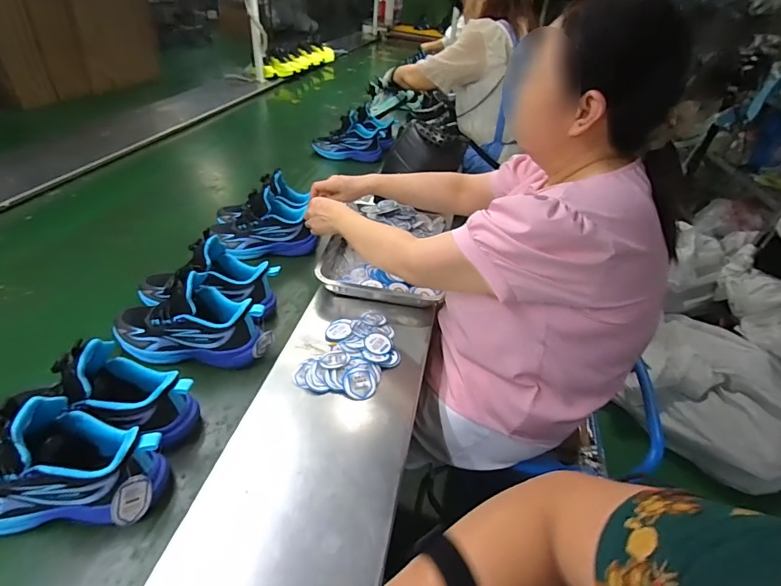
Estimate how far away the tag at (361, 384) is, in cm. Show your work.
Opposite edges: (342, 380), (379, 380)
Real size parallel to the image plane ≈ 5.7 cm
Apparent size = 379 − 342 = 37 px
Focal length ≈ 420 px
Distance from the camera = focal length × real size / apparent size = 420 × 5.7 / 37 = 64.7 cm
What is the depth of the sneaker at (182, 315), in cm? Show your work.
Opposite edges: (113, 326), (271, 334)
Real size parallel to the image plane ≈ 25.2 cm
Apparent size = √((271 − 113)² + (334 − 326)²) = 158 px
Distance from the camera = focal length × real size / apparent size = 420 × 25.2 / 158 = 67.0 cm
